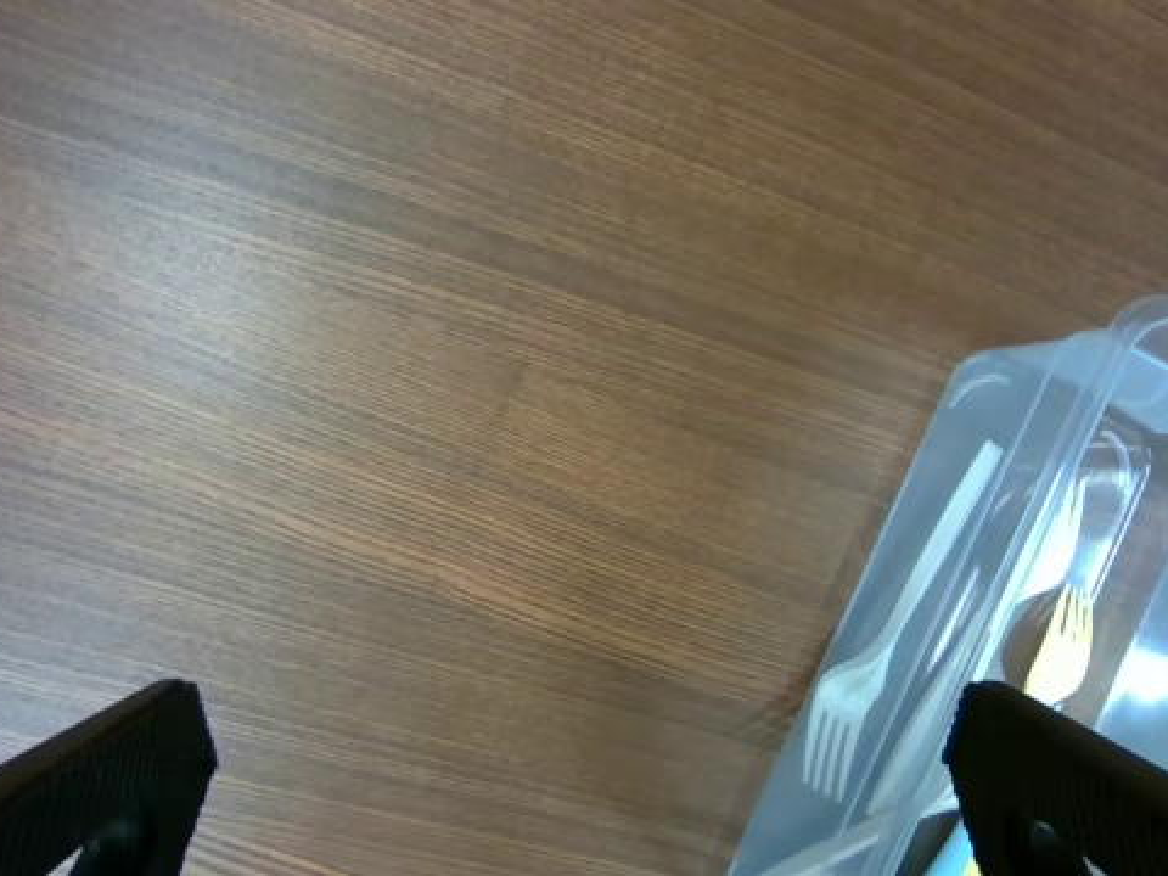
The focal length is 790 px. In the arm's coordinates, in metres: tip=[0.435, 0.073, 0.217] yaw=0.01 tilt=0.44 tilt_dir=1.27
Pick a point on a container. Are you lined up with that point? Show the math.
Container: pixel (1140, 463)
Spot straight below the gripper: (505, 499)
Gap right in the image ≈ 0.288 m
Gap up in the image ≈ 0.016 m
Image right, in the arm's axes = (cos(yaw), sin(yaw)) = (cos(0.01), sin(0.01)) = (1.000, 0.010)
Image up, in the arm's axes = (-sin(yaw), cos(yaw)) = (-0.010, 1.000)
Move = gap right × image right + gap up × image up = 0.288 × (1.000, 0.010) + 0.016 × (-0.010, 1.000) = (0.288, 0.019) m
Goal = tip + move = (0.435, 0.073) + (0.288, 0.019) = (0.723, 0.092) m
Length of the move = √(0.288² + 0.019²) = 0.289 m
Lined up (within 0.02 m)? 0.289 ≥ 0.02, so no
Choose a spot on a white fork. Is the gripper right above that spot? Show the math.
White fork: pixel (848, 689)
Spot straight below the gripper: (505, 499)
Gap right in the image ≈ 0.151 m
Gap up in the image ≈ -0.085 m
Image right, in the arm's axes = (cos(yaw), sin(yaw)) = (cos(0.01), sin(0.01)) = (1.000, 0.010)
Image up, in the arm's axes = (-sin(yaw), cos(yaw)) = (-0.010, 1.000)
Move = gap right × image right + gap up × image up = 0.151 × (1.000, 0.010) + (-0.085) × (-0.010, 1.000) = (0.152, -0.083) m
Goal = tip + move = (0.435, 0.073) + (0.152, -0.083) = (0.587, -0.010) m
Length of the move = √(0.152² + (-0.083)²) = 0.173 m
Lined up (within 0.02 m)? 0.173 ≥ 0.02, so no
